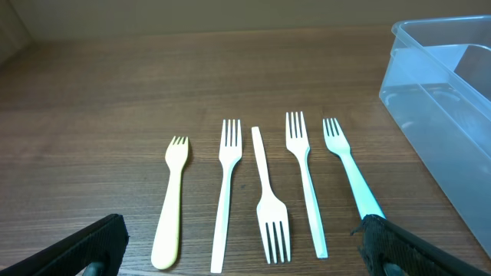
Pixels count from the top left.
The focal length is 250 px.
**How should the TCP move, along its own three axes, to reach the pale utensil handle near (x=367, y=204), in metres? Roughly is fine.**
Right by 0.12 m / down by 0.09 m / forward by 0.11 m.

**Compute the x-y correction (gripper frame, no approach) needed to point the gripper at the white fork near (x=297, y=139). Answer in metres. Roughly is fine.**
Right by 0.06 m / down by 0.06 m.

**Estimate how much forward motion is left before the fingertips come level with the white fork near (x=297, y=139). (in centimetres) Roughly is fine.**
20 cm.

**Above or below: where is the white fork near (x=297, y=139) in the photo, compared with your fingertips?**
Above.

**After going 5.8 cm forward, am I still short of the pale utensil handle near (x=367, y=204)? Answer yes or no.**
Yes.

